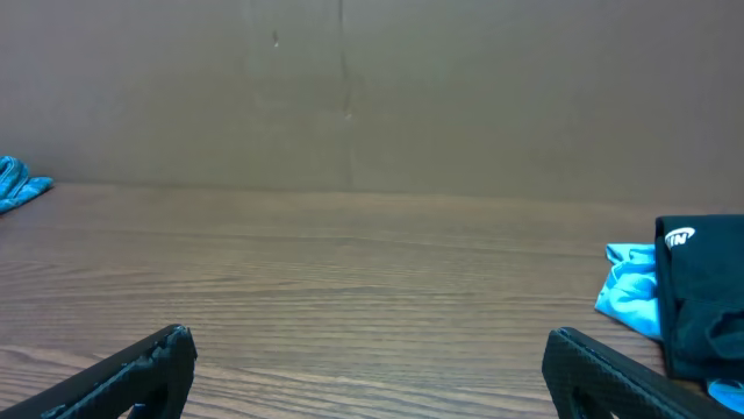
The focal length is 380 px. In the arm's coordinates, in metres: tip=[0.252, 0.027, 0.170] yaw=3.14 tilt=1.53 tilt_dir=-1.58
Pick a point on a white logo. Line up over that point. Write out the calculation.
White logo: at (678, 236)
Spot straight below the gripper: below the picture
Offset right in the picture ≈ 0.290 m
Offset up in the picture ≈ 0.234 m
Picture right, in the arm's axes = (cos(yaw), sin(yaw)) = (cos(3.14), sin(3.14)) = (-1.000, 0.002)
Picture up, in the arm's axes = (-sin(yaw), cos(yaw)) = (-0.002, -1.000)
Move = offset right * picture right + offset up * picture up = 0.290 * (-1.000, 0.002) + 0.234 * (-0.002, -1.000) = (-0.290, -0.233) m
Target = tip + move = (0.252, 0.027) + (-0.290, -0.233) = (-0.038, -0.206) m
Length of the move = sqrt((-0.290)^2 + (-0.233)^2) = 0.372 m
Lined up before the move (within 0.02 m)? 0.372 >= 0.02, so no
